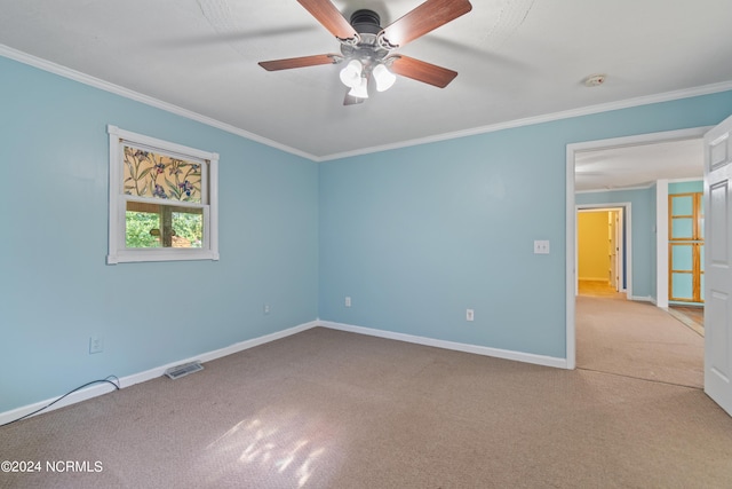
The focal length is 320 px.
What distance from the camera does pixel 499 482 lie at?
1.60m

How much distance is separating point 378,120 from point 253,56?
1.39 meters

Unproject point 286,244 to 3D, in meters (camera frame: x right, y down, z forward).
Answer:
(-1.02, 0.00, 4.16)

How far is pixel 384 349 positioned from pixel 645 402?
221cm

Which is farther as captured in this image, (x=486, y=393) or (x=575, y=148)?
(x=575, y=148)

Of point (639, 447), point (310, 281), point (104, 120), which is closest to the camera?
point (639, 447)

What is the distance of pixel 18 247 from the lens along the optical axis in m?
2.14

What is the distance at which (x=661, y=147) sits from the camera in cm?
401

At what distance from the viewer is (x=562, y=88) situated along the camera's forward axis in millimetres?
2582

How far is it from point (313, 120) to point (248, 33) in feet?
4.41

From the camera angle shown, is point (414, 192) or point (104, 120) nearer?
point (104, 120)

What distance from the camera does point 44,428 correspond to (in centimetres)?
205

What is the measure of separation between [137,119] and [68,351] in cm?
187

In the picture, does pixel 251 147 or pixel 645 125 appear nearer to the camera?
pixel 645 125

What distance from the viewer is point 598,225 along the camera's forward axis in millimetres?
9992

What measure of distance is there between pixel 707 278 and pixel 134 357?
4.66 metres

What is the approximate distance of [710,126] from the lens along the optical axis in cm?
255

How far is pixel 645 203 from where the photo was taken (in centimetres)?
670

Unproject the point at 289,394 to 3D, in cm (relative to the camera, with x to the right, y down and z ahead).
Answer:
(-59, 117, 253)

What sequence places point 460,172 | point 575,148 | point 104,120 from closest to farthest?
point 104,120
point 575,148
point 460,172

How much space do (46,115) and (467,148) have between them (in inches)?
141

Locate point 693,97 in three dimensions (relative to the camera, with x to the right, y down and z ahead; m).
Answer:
(2.63, -1.17, 2.60)

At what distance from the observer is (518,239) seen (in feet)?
10.8
